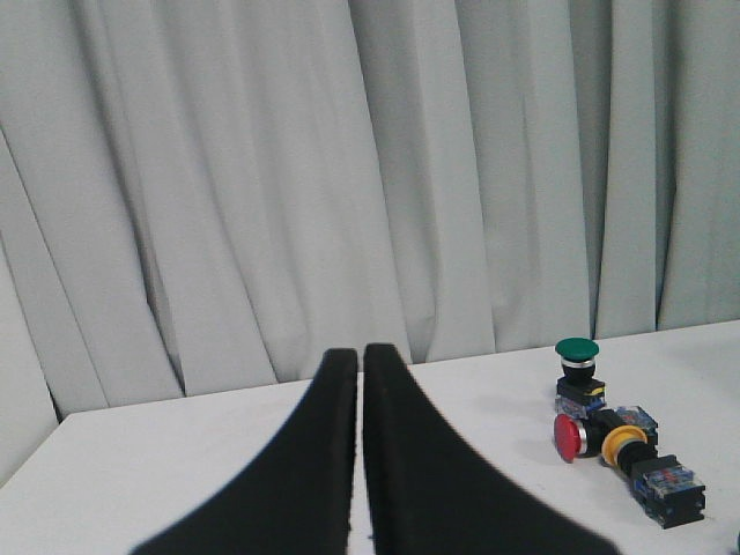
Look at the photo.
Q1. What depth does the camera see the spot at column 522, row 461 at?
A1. 20.8 inches

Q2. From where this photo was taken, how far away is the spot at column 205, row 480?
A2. 22.8 inches

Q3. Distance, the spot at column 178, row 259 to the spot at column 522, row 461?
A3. 16.5 inches

